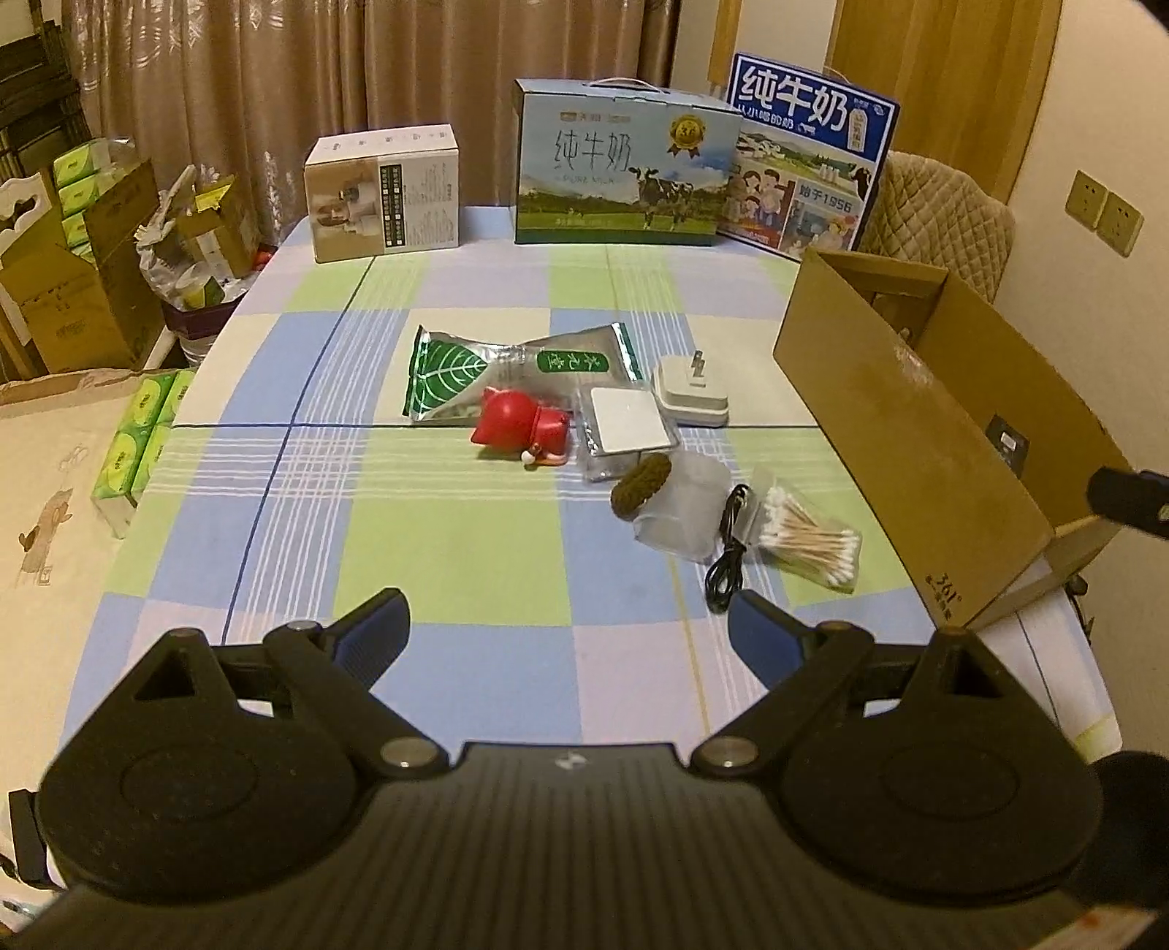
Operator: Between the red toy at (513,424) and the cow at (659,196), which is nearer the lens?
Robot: red toy
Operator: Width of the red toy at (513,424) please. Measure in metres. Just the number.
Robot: 0.040
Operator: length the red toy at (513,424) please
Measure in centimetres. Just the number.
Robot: 6.7
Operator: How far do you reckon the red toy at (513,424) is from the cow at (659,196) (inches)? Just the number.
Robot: 16.5
